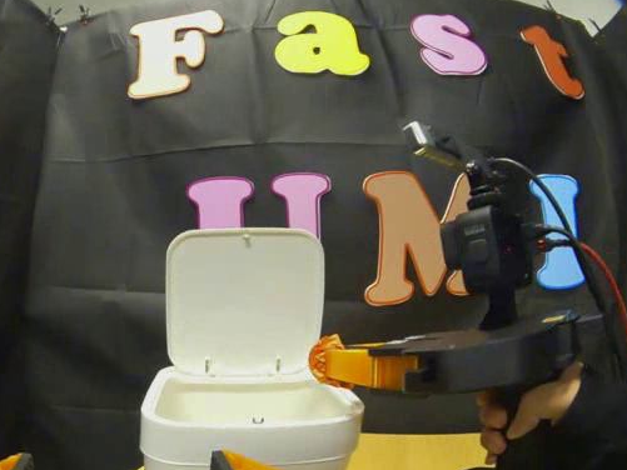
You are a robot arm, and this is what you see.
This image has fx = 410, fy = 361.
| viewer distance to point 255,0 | 933mm. |
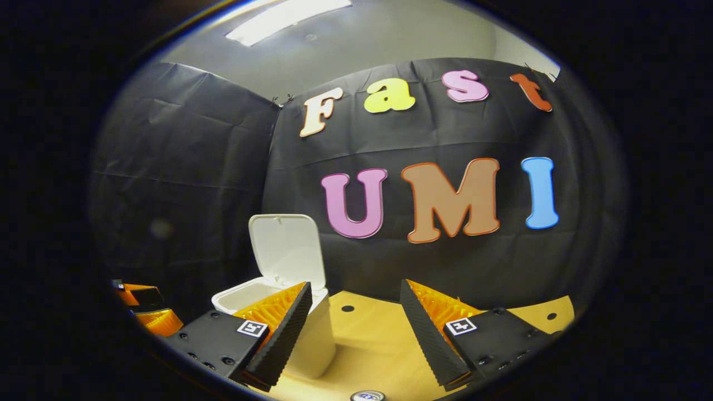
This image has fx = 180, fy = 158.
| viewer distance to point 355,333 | 456mm. |
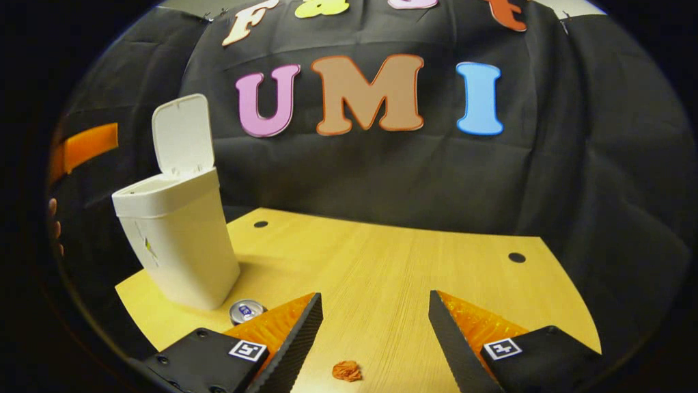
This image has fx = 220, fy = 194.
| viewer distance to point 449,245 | 537mm. |
